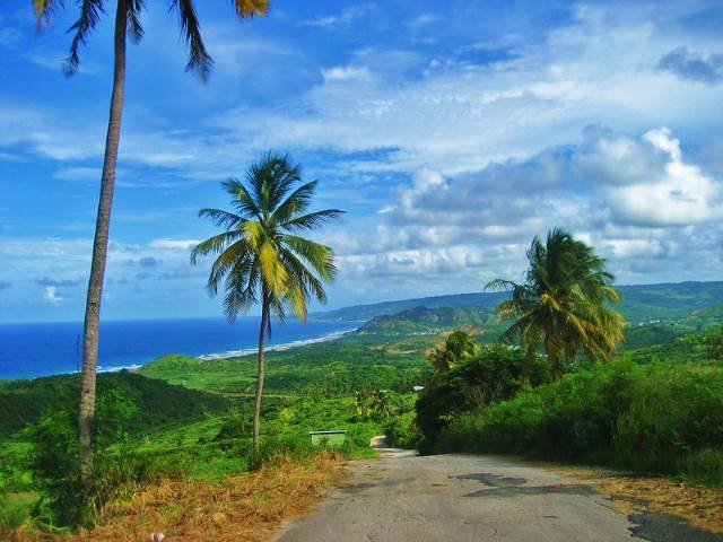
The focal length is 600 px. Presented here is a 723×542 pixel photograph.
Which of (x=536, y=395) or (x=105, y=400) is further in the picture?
(x=536, y=395)

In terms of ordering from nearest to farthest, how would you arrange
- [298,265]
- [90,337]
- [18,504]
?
1. [18,504]
2. [90,337]
3. [298,265]

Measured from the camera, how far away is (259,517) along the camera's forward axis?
7.23m

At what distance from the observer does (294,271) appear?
18.3 meters

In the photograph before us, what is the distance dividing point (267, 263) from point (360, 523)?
1078 cm

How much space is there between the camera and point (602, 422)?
35.6 feet

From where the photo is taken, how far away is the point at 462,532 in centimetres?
602

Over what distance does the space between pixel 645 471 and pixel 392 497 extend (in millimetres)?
3942

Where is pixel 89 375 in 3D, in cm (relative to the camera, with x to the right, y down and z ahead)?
(-383, 147, 843)

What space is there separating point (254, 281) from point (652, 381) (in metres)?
11.6

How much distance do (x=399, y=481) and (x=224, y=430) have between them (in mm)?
46029

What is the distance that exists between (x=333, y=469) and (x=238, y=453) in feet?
49.3

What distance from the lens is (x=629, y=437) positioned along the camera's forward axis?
32.3 ft

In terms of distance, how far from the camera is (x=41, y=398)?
7556cm

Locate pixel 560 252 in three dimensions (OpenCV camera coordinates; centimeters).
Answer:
(859, -80, 2578)

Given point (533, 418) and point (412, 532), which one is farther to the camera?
point (533, 418)

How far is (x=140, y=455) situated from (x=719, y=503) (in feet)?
25.8

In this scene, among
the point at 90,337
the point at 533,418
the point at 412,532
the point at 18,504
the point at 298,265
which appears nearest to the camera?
the point at 412,532

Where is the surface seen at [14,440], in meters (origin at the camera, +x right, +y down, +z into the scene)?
(-4.45, 2.18, 7.67)

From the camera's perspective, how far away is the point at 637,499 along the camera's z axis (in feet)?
23.5

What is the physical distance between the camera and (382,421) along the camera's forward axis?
2435 inches

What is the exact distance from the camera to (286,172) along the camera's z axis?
18.5m

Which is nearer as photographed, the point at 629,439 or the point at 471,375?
the point at 629,439
